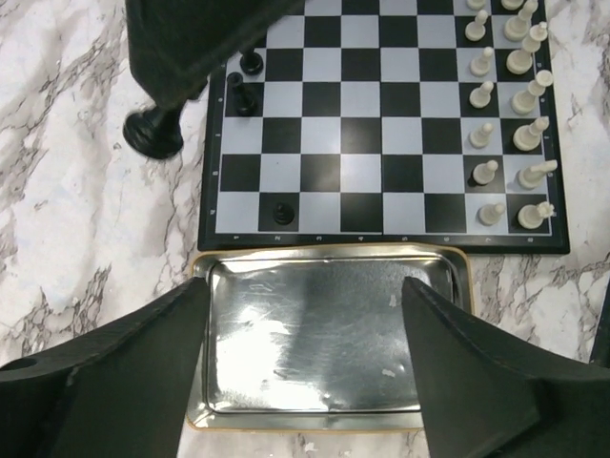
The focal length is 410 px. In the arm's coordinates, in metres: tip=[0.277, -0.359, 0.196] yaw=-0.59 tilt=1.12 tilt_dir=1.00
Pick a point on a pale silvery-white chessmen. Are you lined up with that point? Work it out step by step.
Pale silvery-white chessmen: at (526, 97)
Spot straight below the gripper: (321, 314)
Error right in the image ≈ 0.164 m
Error up in the image ≈ 0.164 m
Image right, in the arm's axes = (cos(yaw), sin(yaw)) = (cos(-0.59), sin(-0.59)) = (0.831, -0.556)
Image up, in the arm's axes = (-sin(yaw), cos(yaw)) = (0.556, 0.831)
Move = error right × image right + error up × image up = 0.164 × (0.831, -0.556) + 0.164 × (0.556, 0.831) = (0.227, 0.045) m
Goal = tip + move = (0.277, -0.359) + (0.227, 0.045) = (0.504, -0.314) m
Distance to move = √(0.227² + 0.045²) = 0.231 m
Lined up (within 0.02 m)? 0.231 ≥ 0.02, so no
